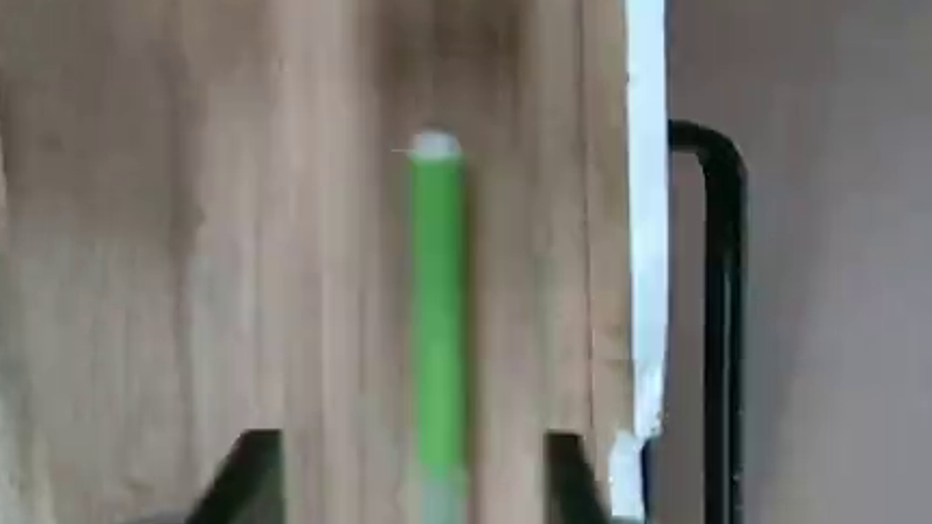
Guess how far the open drawer near x=305, y=208 is from the lens. Use a full sentence. The camera sees the open drawer near x=305, y=208 at a depth of 23.2 cm.
Sideways, where's the open drawer near x=305, y=208 compared to the fingertips? Use a full sentence. For the fingers to line up with the open drawer near x=305, y=208, the hand should shift 3.6 cm left.
